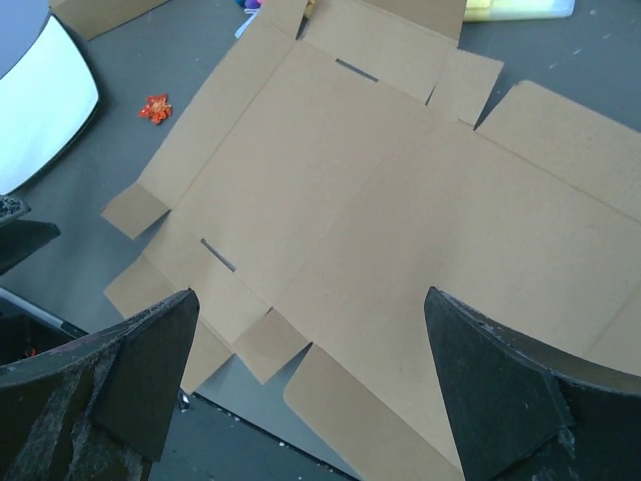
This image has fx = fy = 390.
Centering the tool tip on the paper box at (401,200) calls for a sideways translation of 8.3 centimeters right.
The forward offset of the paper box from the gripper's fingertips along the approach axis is 19.9 centimeters.
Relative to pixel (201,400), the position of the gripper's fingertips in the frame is higher.
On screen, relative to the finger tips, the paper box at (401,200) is higher.
